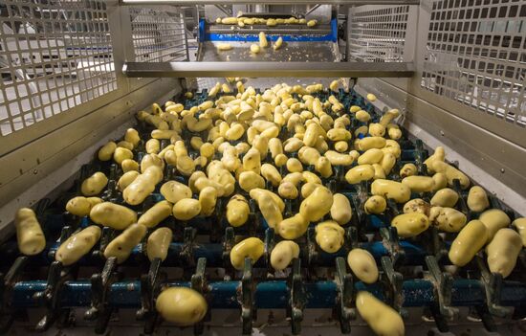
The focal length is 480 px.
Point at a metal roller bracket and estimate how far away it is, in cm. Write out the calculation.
Position in the image: (441, 294)
Opposite edges: (433, 256), (448, 330)
Apparent size = sqrt((448 - 433)**2 + (330 - 256)**2) = 76 px
True size ~ 13.1 cm
Depth = focal length * true size / apparent size = 480 * 13.1 / 76 = 82.7 cm
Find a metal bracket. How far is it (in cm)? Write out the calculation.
Position in the image: (101, 296)
Opposite edges: (96, 332), (110, 257)
Apparent size = sqrt((110 - 96)**2 + (332 - 257)**2) = 76 px
True size ~ 13.3 cm
Depth = focal length * true size / apparent size = 480 * 13.3 / 76 = 84.0 cm
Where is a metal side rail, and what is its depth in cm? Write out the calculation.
Position in the image: (269, 70)
Opposite edges: (122, 70), (412, 70)
Apparent size = 412 - 122 = 290 px
True size ~ 97.8 cm
Depth = focal length * true size / apparent size = 480 * 97.8 / 290 = 161.9 cm
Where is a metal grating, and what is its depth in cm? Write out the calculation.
Position in the image: (378, 33)
Opposite edges: (354, 59), (403, 6)
Apparent size = sqrt((403 - 354)**2 + (59 - 6)**2) = 72 px
True size ~ 32.1 cm
Depth = focal length * true size / apparent size = 480 * 32.1 / 72 = 214.0 cm
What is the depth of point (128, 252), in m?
0.928
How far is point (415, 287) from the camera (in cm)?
85.0
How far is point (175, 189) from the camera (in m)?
1.088
